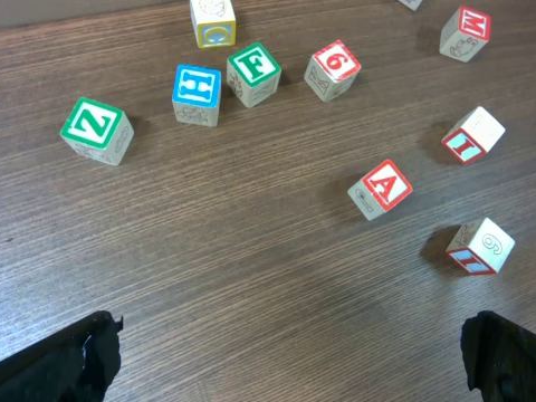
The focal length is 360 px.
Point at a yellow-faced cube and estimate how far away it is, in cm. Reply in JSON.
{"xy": [211, 37], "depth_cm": 27.8}
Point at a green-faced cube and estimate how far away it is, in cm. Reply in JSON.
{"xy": [254, 67], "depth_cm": 25.8}
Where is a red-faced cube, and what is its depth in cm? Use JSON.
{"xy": [333, 67], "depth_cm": 27.2}
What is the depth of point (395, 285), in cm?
26.9
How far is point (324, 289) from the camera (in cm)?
25.8
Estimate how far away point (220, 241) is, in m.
0.252
